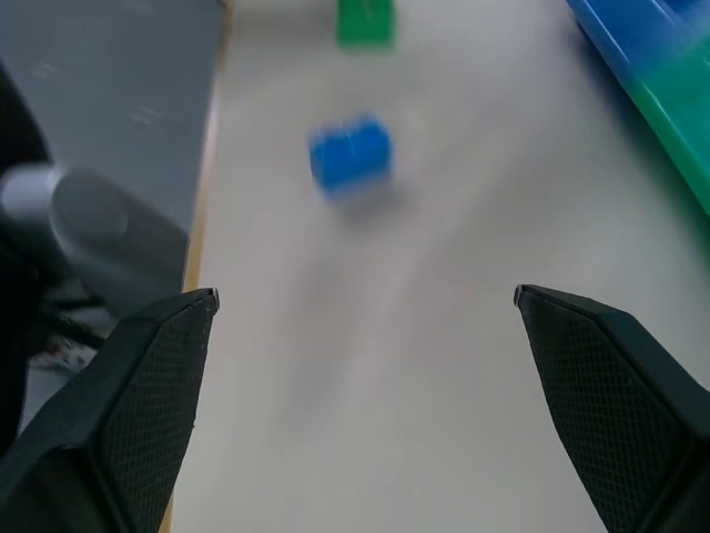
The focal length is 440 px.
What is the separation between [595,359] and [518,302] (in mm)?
34

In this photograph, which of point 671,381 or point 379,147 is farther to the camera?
point 379,147

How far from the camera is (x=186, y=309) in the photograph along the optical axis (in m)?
0.084

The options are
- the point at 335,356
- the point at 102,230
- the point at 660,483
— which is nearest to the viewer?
the point at 660,483

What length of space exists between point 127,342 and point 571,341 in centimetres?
7.7

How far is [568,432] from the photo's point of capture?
0.081 m

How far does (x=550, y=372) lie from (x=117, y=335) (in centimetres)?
8.1

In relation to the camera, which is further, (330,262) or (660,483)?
(330,262)

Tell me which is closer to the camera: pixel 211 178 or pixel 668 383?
pixel 668 383

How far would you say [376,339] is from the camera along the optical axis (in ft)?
0.530

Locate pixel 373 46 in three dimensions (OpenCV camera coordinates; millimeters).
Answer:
(14, -128, 254)

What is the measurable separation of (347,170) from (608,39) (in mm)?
140

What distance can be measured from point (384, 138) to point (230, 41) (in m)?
0.146

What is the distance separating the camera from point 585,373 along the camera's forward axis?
7.6 centimetres

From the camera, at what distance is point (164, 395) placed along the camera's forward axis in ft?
0.236

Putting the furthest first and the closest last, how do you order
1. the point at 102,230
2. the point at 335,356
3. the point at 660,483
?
the point at 102,230
the point at 335,356
the point at 660,483

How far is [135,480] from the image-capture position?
6.2 centimetres

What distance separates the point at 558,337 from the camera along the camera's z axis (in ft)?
0.281

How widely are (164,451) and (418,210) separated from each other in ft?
0.485

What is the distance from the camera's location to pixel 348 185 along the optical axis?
190 millimetres

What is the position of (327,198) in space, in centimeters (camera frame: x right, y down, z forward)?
(-1.0, -3.1, 20.0)

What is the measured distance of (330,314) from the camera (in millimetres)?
169

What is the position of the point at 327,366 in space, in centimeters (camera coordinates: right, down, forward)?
(-0.7, 3.6, 15.6)
